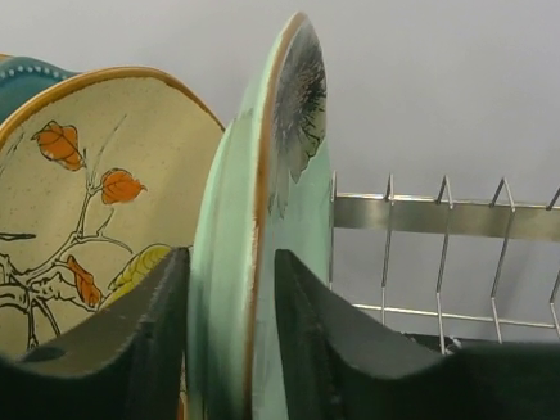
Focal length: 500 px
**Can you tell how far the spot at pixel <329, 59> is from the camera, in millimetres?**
Roughly 396 millimetres.

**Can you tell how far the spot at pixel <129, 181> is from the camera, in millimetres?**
Roughly 195 millimetres.

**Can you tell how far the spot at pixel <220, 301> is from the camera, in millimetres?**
Roughly 124 millimetres.

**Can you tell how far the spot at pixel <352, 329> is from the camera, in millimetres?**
Roughly 88 millimetres.

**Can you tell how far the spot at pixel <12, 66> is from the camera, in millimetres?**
Roughly 174 millimetres.

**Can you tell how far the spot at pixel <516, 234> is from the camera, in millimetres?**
Roughly 300 millimetres.

